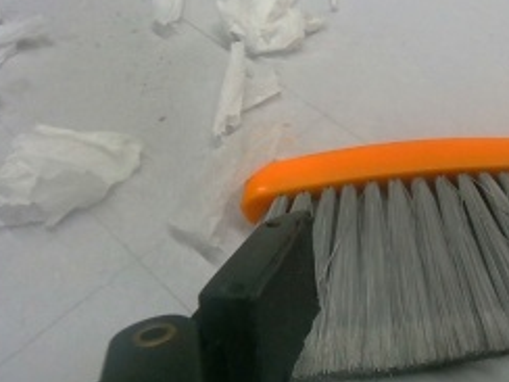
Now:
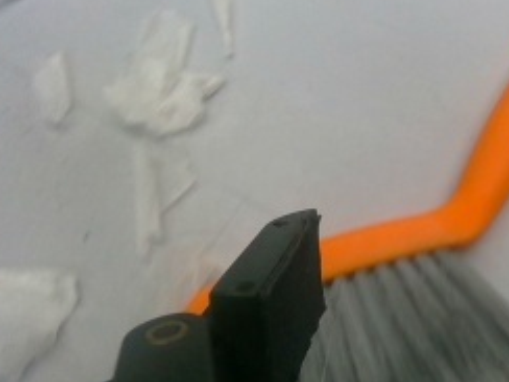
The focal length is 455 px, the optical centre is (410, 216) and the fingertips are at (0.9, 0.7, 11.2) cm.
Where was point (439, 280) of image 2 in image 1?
out of view
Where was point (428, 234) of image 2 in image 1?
out of view
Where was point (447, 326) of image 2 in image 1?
out of view
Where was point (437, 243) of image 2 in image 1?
out of view
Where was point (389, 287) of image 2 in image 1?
[473, 199]
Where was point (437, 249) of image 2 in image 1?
out of view
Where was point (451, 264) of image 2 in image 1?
out of view
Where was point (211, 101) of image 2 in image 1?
[310, 37]
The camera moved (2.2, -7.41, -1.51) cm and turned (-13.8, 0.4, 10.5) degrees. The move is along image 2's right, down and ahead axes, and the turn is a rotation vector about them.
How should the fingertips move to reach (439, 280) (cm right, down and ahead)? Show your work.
Same point in image 1: out of view, so can't triangulate
Estimated depth ≈ 16.8 cm
Right of the camera = (x − centre x) × depth / focal length = (439 − 410) × 16.8 / 455 = 1.1 cm
Down from the camera = (y − centre y) × depth / focal length = (280 − 216) × 16.8 / 455 = 2.4 cm
Offset = (right, down, depth) − fingertips = (1.1, 2.4, 16.8) − (0.9, 0.7, 11.2) = (0.2, 1.7, 5.6) cm
If I closed now, would that point be between the fingertips? no
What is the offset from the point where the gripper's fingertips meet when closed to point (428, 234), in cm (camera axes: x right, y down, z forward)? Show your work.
Same point in image 1: out of view, so can't triangulate
Estimated depth ≈ 17.1 cm
Right of the camera = (x − centre x) × depth / focal length = (428 − 410) × 17.1 / 455 = 0.7 cm
Down from the camera = (y − centre y) × depth / focal length = (234 − 216) × 17.1 / 455 = 0.7 cm
Offset = (right, down, depth) − fingertips = (0.7, 0.7, 17.1) − (0.9, 0.7, 11.2) = (-0.2, 0.0, 5.9) cm
If I closed now, would that point be between the fingertips? no
